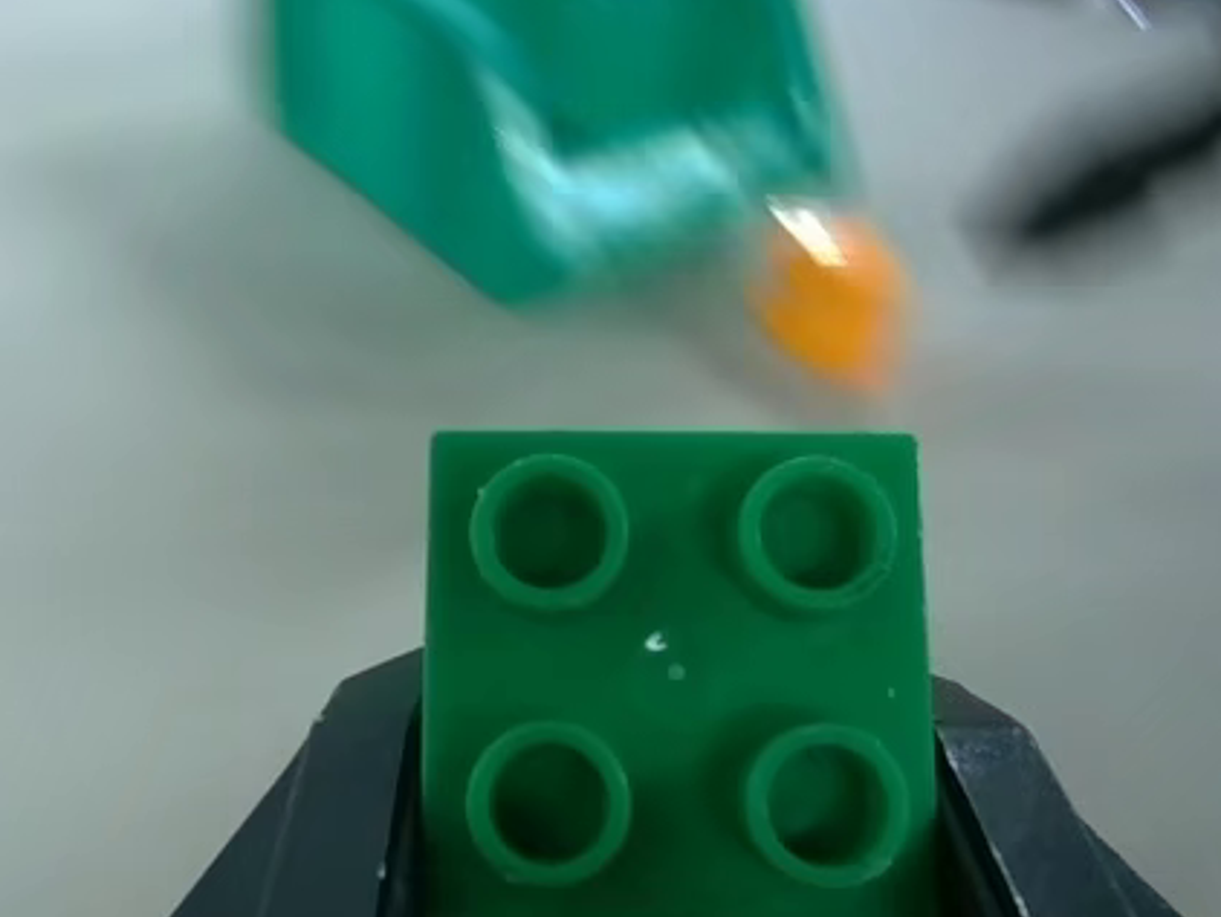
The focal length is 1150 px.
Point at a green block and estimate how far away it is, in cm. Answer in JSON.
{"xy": [678, 681], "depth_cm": 7.3}
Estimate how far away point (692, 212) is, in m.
0.31
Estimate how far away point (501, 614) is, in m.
0.07
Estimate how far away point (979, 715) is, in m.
0.08
